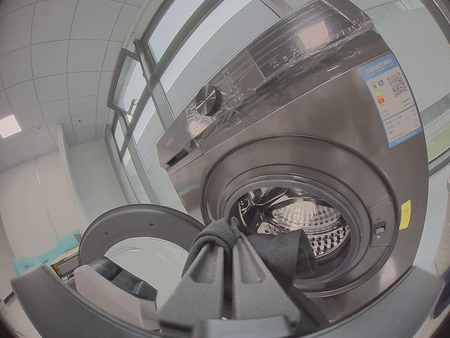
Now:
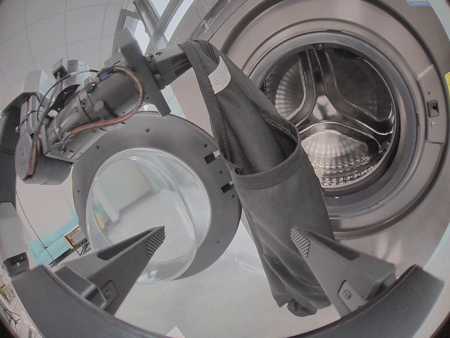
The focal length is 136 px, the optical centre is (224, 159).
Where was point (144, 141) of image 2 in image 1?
[148, 232]
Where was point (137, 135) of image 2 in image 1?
[143, 228]
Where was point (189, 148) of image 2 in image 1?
[186, 238]
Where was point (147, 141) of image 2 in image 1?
[151, 233]
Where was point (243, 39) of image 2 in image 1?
[228, 164]
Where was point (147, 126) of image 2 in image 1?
[151, 221]
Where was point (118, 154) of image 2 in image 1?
[127, 241]
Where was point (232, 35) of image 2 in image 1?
[219, 160]
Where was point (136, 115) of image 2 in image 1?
[140, 210]
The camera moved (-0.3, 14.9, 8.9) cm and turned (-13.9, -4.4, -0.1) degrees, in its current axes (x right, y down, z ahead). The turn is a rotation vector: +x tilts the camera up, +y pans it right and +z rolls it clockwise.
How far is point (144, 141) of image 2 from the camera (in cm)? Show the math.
In image 1: (148, 232)
Lens distortion: too large to triangulate
Depth ≈ 25.8 cm
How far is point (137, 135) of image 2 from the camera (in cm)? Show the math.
In image 1: (143, 228)
Lens distortion: too large to triangulate
Depth ≈ 25.4 cm
